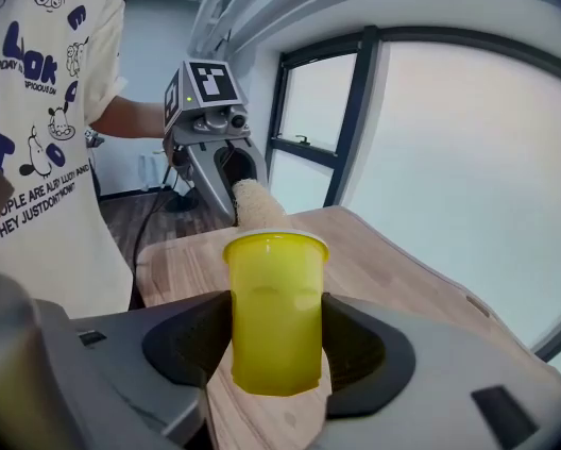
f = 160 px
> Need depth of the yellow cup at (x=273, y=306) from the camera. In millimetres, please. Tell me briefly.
That's 72 mm.
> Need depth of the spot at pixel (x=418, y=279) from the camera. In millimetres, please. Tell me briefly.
That's 373 mm.
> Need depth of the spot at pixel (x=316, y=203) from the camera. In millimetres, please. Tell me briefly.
That's 1192 mm.
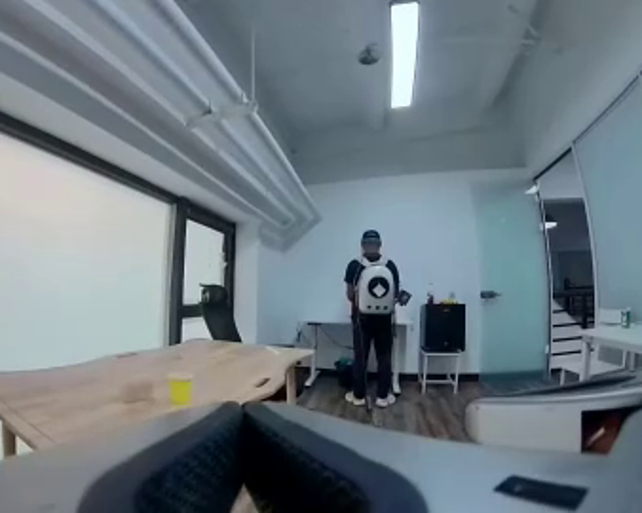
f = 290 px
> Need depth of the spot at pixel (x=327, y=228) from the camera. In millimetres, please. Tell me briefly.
That's 3566 mm.
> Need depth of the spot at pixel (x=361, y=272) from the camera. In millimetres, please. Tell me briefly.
That's 2536 mm.
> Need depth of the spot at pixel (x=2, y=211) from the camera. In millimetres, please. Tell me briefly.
That's 692 mm.
